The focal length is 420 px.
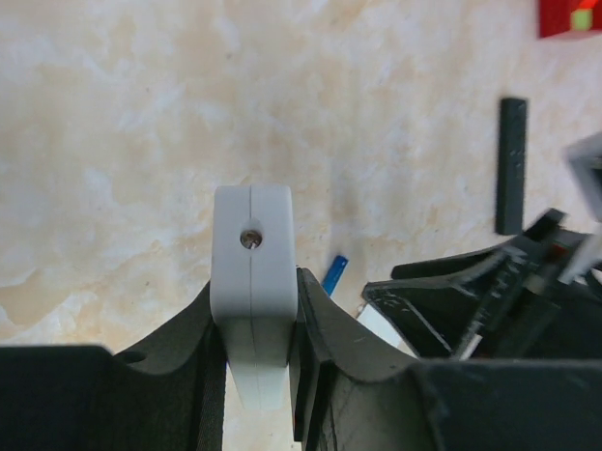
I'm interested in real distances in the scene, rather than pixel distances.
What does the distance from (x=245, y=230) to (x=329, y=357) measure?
0.117ft

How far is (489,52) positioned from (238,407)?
0.426m

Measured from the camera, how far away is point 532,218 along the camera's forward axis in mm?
529

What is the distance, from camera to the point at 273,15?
304 mm

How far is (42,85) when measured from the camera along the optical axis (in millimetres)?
222

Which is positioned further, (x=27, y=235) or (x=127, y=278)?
(x=127, y=278)

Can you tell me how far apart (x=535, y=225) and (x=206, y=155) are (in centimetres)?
21.1

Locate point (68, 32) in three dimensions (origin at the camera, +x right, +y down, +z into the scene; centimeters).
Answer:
(-13.4, -11.1, 22.7)

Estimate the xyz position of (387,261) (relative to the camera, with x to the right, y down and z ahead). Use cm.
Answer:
(7.8, 3.3, 39.2)

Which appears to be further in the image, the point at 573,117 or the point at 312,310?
the point at 573,117

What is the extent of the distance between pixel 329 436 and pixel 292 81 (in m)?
0.280

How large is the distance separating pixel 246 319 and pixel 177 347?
0.066ft

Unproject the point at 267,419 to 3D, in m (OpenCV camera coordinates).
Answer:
(-0.028, 0.154, 0.330)

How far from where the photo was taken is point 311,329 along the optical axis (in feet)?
0.332

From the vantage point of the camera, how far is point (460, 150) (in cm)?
43.8

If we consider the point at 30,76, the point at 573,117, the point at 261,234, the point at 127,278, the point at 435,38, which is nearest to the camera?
the point at 261,234

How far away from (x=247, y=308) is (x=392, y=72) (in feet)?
1.093

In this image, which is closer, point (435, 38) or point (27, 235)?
point (27, 235)

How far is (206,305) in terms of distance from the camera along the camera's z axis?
0.361ft

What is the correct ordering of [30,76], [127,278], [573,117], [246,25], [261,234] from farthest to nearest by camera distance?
1. [573,117]
2. [246,25]
3. [127,278]
4. [30,76]
5. [261,234]

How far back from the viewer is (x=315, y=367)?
0.299 feet

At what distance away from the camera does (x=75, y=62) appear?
0.758 feet

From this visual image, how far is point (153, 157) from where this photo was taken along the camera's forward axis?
0.858ft
